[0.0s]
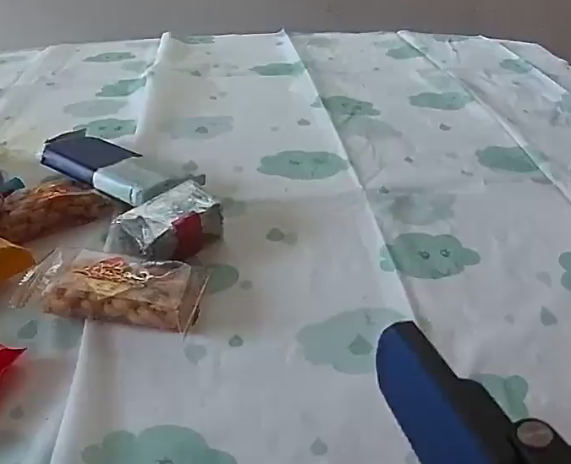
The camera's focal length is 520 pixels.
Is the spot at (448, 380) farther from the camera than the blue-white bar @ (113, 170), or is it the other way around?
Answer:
The blue-white bar @ (113, 170)
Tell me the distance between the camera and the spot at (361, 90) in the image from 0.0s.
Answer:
522 mm
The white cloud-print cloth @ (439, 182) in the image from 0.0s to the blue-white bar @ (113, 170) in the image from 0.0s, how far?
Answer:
241 mm
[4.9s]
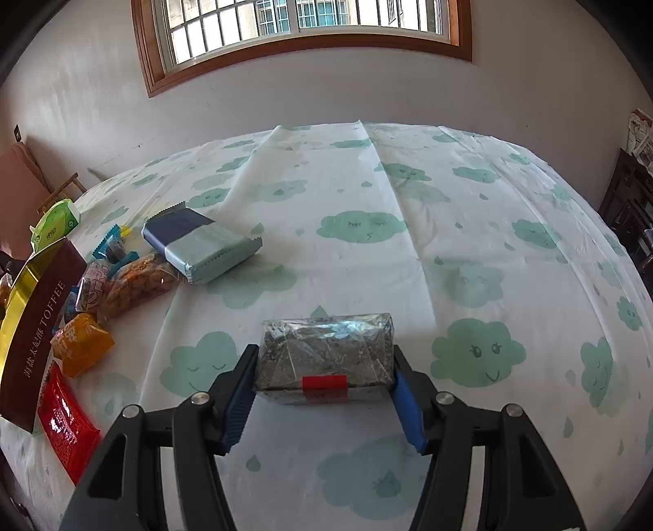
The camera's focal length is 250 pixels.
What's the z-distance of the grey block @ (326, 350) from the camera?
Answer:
103 mm
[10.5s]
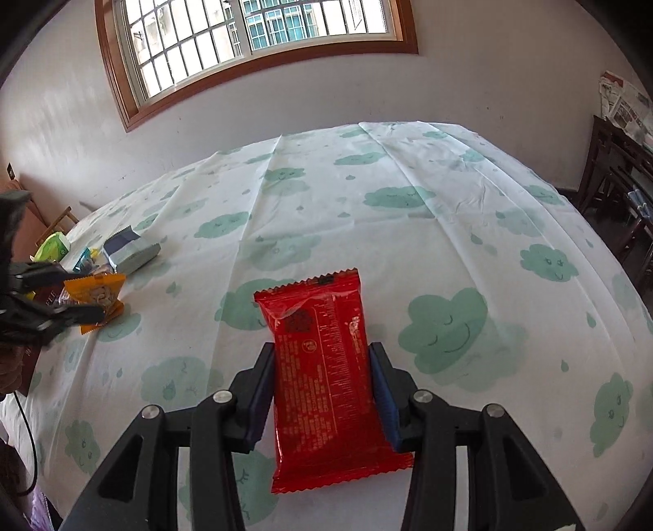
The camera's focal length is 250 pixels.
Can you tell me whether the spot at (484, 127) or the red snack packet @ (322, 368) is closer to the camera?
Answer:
The red snack packet @ (322, 368)
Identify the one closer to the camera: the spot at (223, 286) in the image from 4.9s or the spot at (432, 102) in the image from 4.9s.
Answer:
The spot at (223, 286) in the image from 4.9s
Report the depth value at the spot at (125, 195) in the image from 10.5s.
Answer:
529 mm
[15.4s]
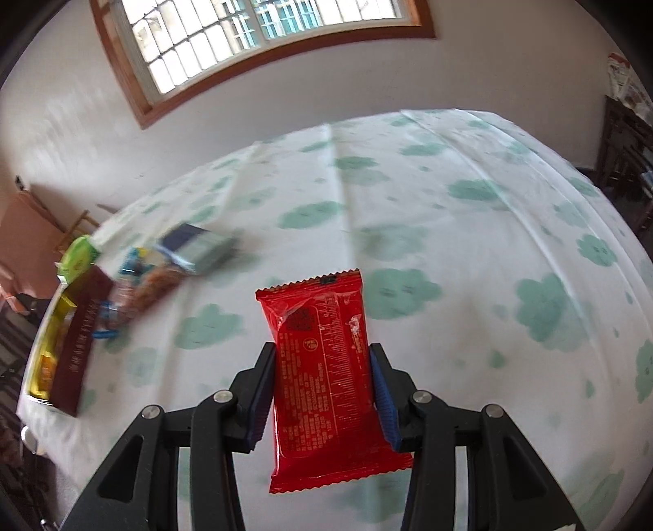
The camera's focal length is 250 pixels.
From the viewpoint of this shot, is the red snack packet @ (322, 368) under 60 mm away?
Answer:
No
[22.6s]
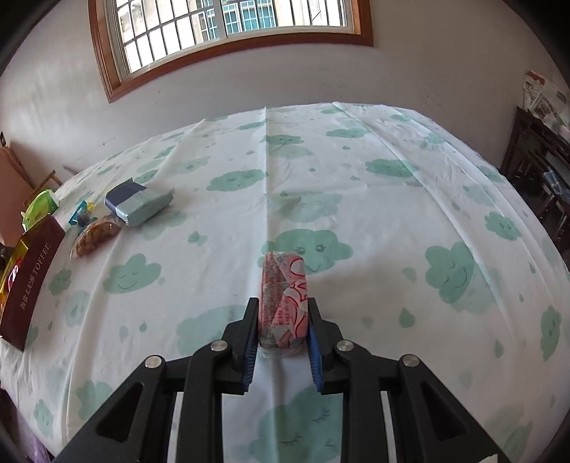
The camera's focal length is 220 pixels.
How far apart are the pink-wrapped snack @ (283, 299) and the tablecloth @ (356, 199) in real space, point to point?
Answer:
134 mm
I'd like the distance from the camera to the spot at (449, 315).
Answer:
108 mm
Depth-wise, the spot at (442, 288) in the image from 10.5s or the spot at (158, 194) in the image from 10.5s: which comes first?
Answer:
The spot at (442, 288) in the image from 10.5s
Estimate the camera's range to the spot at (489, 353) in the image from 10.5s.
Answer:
112 mm
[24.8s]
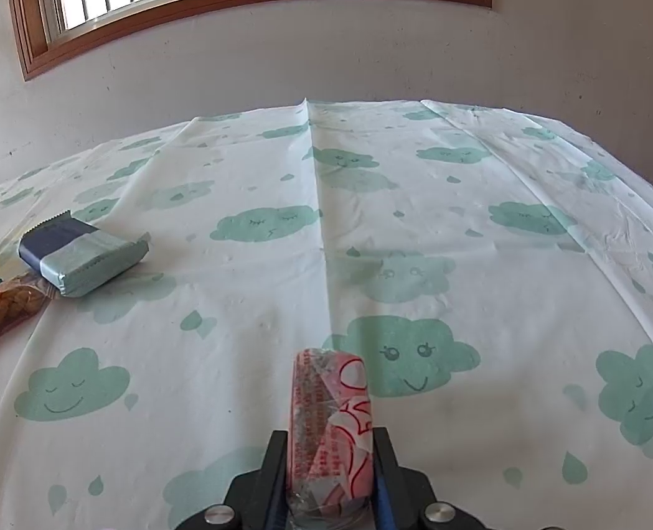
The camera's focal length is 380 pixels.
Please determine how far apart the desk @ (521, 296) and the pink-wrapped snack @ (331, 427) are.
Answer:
133 mm
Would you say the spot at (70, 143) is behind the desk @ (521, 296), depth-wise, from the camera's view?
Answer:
Yes
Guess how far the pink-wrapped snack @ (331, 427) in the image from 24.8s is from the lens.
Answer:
96 mm
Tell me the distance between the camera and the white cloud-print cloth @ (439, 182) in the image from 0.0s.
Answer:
388 mm
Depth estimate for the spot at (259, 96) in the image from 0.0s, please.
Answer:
504 mm
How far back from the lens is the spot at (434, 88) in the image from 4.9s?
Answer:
769 mm
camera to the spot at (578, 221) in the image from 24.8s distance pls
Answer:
243 mm
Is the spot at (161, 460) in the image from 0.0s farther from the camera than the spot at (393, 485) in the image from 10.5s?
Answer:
Yes
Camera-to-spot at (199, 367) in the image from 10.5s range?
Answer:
138 mm
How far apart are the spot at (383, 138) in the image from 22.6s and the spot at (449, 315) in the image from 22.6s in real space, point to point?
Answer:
284 mm
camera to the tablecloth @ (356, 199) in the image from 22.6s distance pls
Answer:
193 mm
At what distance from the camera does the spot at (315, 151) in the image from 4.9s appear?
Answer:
320 mm
